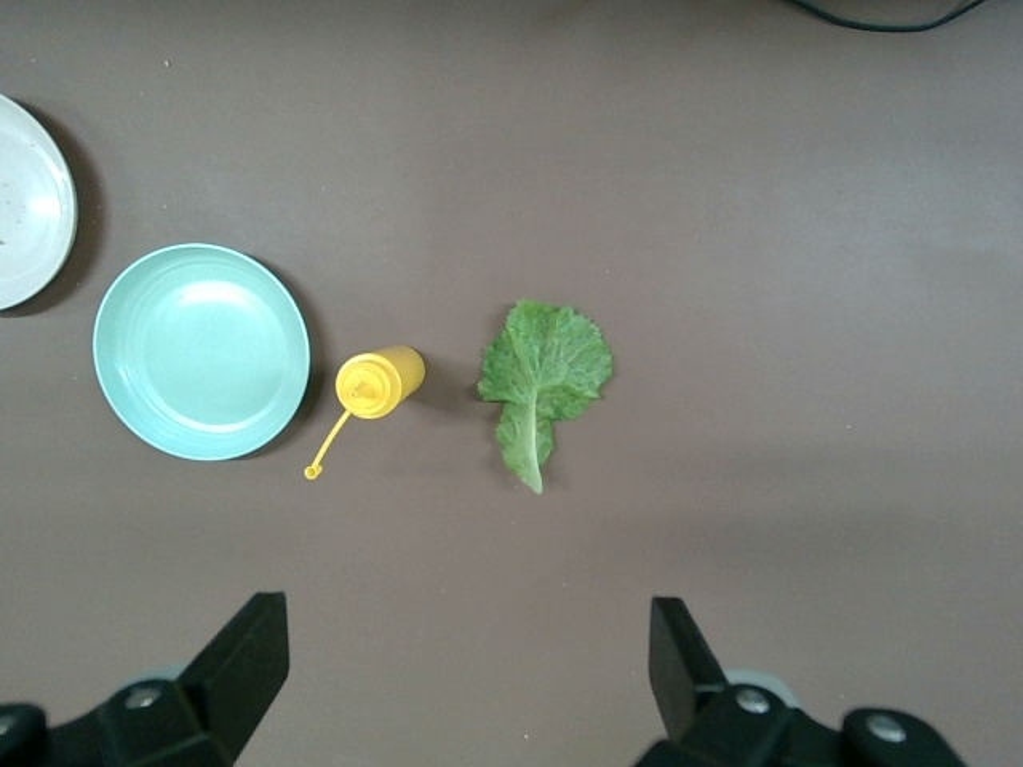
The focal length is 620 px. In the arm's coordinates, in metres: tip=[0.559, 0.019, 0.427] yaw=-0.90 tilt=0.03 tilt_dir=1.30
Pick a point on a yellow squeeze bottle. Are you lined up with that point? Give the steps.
Yellow squeeze bottle: pixel (374, 382)
Going straight down, the gripper lands at: (506, 408)
Offset right in the image ≈ -0.090 m
Offset up in the image ≈ 0.037 m
Image right, in the arm's axes = (cos(yaw), sin(yaw)) = (cos(-0.90), sin(-0.90)) = (0.622, -0.783)
Image up, in the arm's axes = (-sin(yaw), cos(yaw)) = (0.783, 0.622)
Move = offset right × image right + offset up × image up = -0.090 × (0.622, -0.783) + 0.037 × (0.783, 0.622) = (-0.027, 0.093) m
New position = tip + move = (0.559, 0.019) + (-0.027, 0.093) = (0.532, 0.112) m
Distance to move = √((-0.027)² + 0.093²) = 0.097 m
Lined up (within 0.02 m)? 0.097 ≥ 0.02, so no
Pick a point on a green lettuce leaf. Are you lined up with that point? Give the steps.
Green lettuce leaf: pixel (549, 363)
Going straight down, the gripper lands at: (506, 408)
Offset right in the image ≈ 0.039 m
Offset up in the image ≈ 0.042 m
Image right, in the arm's axes = (cos(yaw), sin(yaw)) = (cos(-0.90), sin(-0.90)) = (0.622, -0.783)
Image up, in the arm's axes = (-sin(yaw), cos(yaw)) = (0.783, 0.622)
Move = offset right × image right + offset up × image up = 0.039 × (0.622, -0.783) + 0.042 × (0.783, 0.622) = (0.057, -0.004) m
New position = tip + move = (0.559, 0.019) + (0.057, -0.004) = (0.616, 0.015) m
Distance to move = √(0.057² + (-0.004)²) = 0.057 m
Lined up (within 0.02 m)? 0.057 ≥ 0.02, so no
